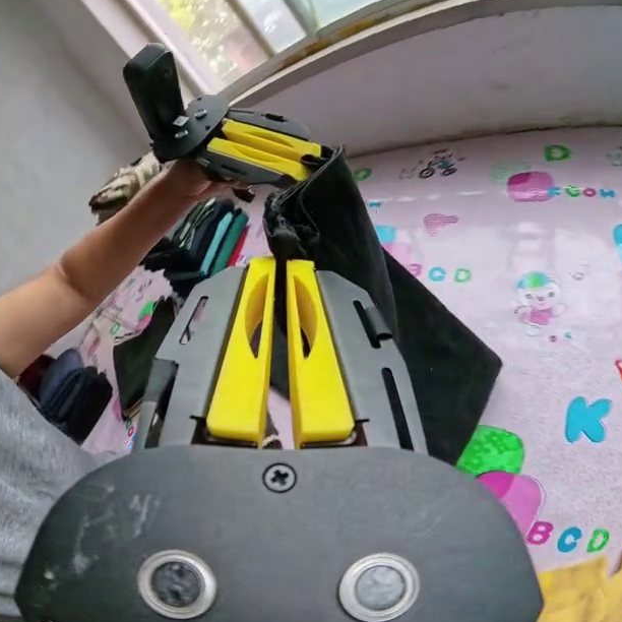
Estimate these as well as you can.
how far is pixel (501, 178) from pixel (277, 40) in real life
Around 117.2 cm.
how far is pixel (391, 15) from pixel (485, 37) in real life
Around 34.7 cm.
how far is pixel (191, 64) from pixel (322, 121) in real life
Around 89.3 cm.
How far away does pixel (203, 5) sit from the point where this was shot?
Around 82.0 cm.
